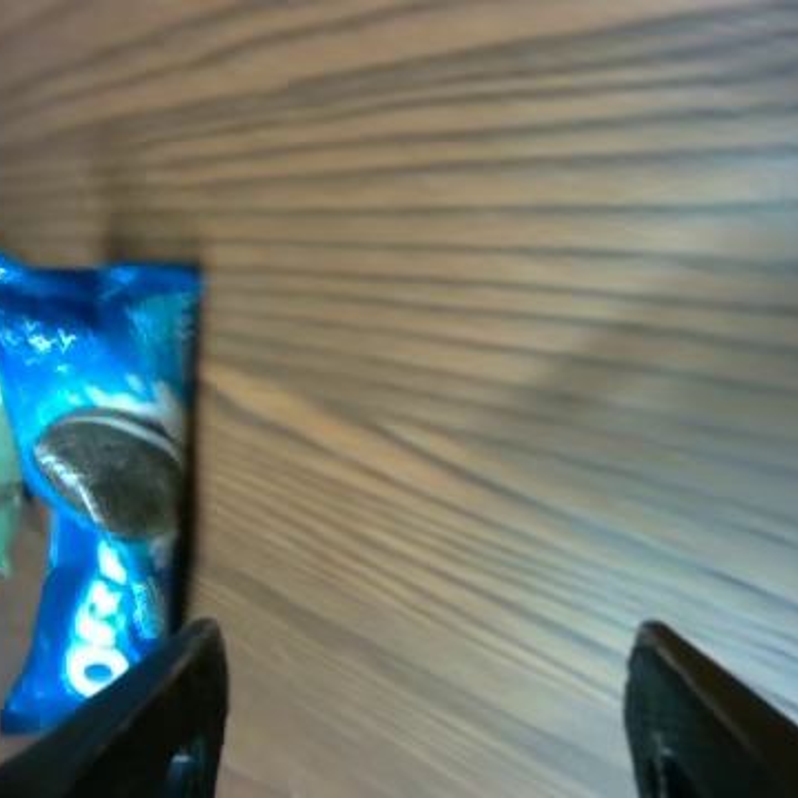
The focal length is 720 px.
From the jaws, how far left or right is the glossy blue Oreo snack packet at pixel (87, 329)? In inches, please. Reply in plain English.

The left-right offset of the glossy blue Oreo snack packet at pixel (87, 329) with respect to the end effector is 3.7 inches left.

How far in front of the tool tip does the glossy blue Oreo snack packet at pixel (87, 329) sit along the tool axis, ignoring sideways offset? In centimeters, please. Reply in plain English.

Counting only the direction the gripper points, the glossy blue Oreo snack packet at pixel (87, 329) is ahead of the jaw tips by 11.4 centimeters.

